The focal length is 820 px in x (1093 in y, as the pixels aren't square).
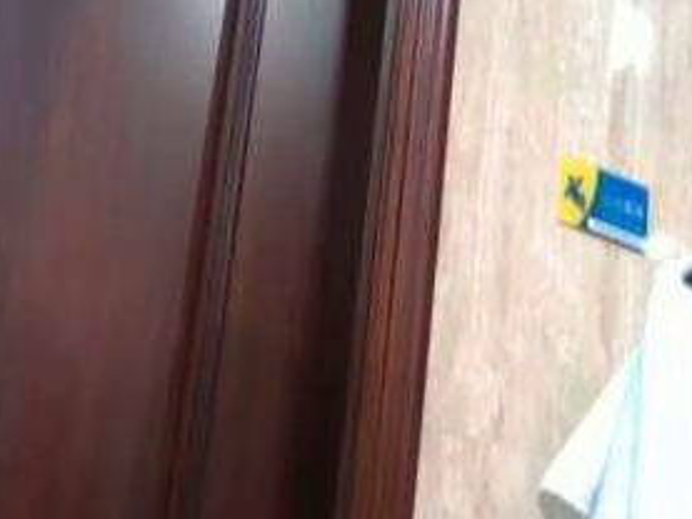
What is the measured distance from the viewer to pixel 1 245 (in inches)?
31.75

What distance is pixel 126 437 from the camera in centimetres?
82.0

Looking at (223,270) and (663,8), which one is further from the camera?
(663,8)

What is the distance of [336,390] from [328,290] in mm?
96

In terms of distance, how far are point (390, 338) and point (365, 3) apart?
1.069 ft

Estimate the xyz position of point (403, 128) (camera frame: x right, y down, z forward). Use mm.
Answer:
(55, -102, 906)

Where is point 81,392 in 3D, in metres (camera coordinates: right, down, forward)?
(-0.276, 0.103, 0.810)

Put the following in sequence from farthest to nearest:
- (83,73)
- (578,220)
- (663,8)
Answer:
(663,8), (578,220), (83,73)

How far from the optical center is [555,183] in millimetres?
990

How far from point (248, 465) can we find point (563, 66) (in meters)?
0.507

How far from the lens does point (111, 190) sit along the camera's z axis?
2.857 feet

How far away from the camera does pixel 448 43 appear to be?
94.7cm

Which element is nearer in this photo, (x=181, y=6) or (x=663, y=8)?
(x=181, y=6)

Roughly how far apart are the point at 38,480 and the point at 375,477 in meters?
0.340

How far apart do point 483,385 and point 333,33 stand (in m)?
0.367

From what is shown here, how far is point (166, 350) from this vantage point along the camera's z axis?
0.859m

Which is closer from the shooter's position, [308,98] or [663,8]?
[308,98]

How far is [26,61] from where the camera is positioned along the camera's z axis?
33.87 inches

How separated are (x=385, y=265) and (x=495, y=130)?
19.5 centimetres

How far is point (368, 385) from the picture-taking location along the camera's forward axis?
2.733 ft

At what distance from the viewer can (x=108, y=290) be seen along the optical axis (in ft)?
2.777

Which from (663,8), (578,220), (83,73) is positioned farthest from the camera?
(663,8)

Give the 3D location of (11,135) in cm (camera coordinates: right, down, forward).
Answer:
(-35.8, -10.2, 83.6)
